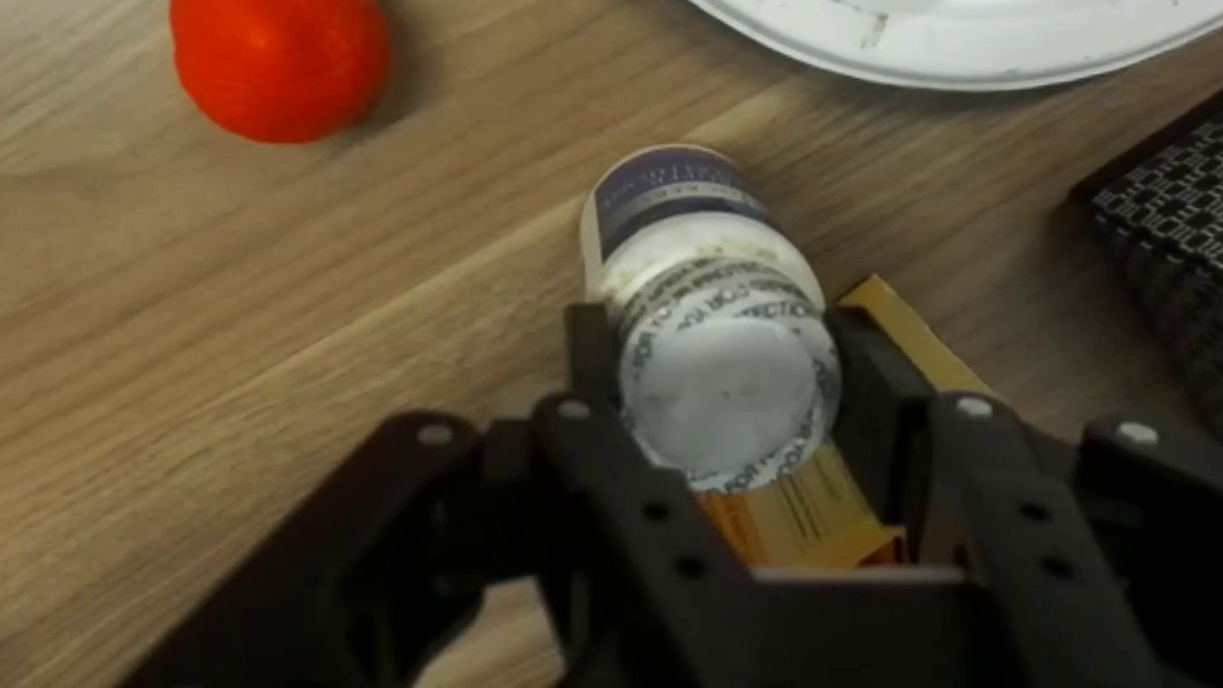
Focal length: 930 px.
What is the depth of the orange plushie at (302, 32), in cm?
18.0
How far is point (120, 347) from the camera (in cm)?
24.4
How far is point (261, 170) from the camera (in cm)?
22.9
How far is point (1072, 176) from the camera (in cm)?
23.5
